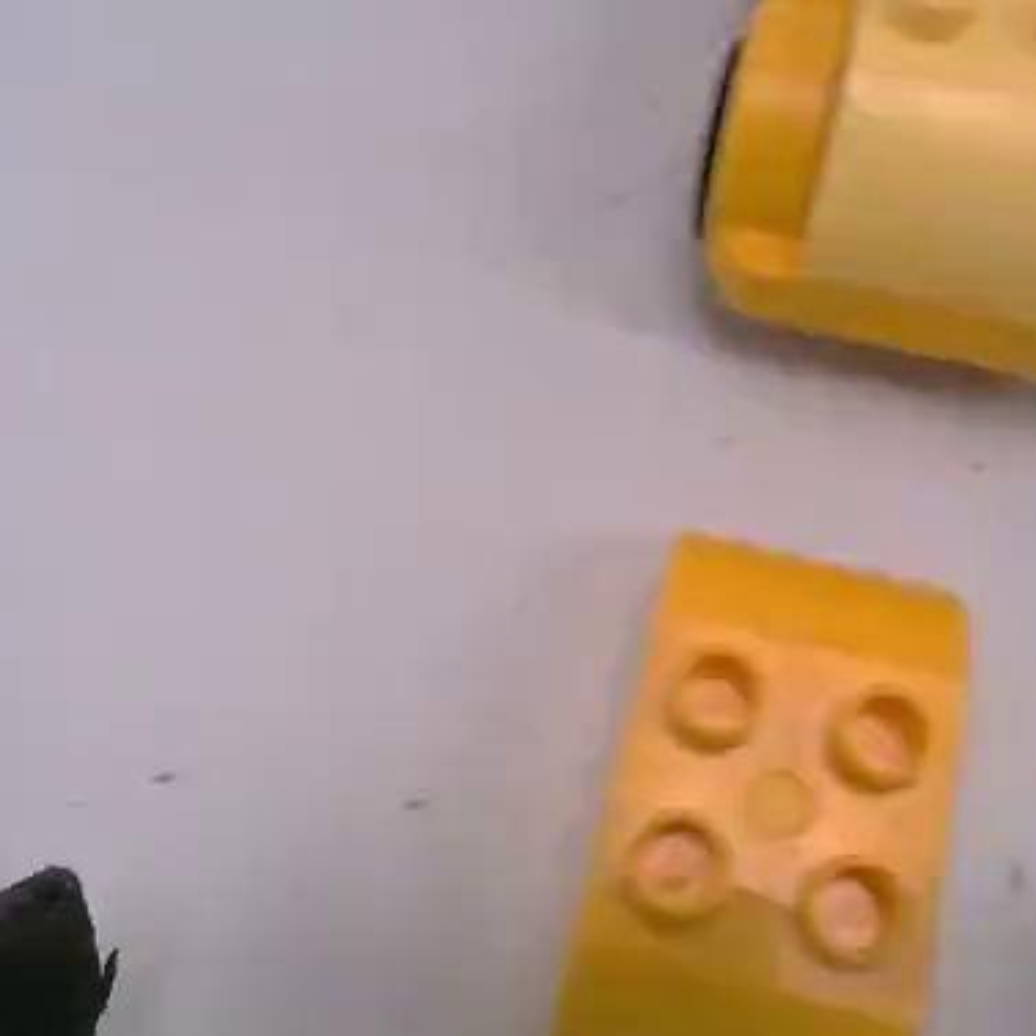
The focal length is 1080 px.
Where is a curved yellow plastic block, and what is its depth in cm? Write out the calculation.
Location: (779, 899)
Edge pixels: (604, 821), (938, 902)
Apparent span = sqrt((938 - 604)^2 + (902 - 821)^2) = 344 px
True span ≈ 3.1 cm
Depth = focal length * true span / apparent span = 1080 * 3.1 / 344 = 9.7 cm
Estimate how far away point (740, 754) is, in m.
0.100
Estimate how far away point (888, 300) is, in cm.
12.3
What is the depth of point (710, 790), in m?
0.099
